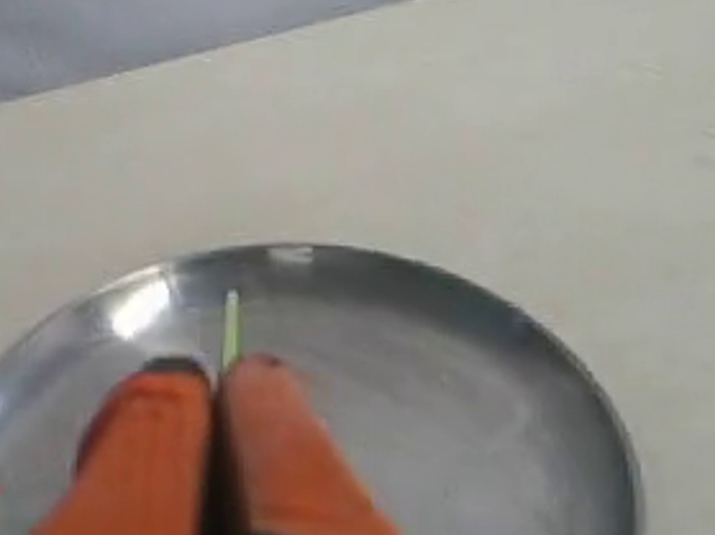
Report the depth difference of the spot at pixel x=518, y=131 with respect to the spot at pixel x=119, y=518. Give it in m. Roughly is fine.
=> About 0.63 m.
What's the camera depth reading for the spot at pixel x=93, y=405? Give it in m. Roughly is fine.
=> About 0.54 m.
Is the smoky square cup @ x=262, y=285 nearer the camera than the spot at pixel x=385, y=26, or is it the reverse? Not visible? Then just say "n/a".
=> n/a
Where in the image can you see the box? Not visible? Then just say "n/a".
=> n/a
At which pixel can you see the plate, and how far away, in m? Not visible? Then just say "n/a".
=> x=493, y=426, 0.54 m
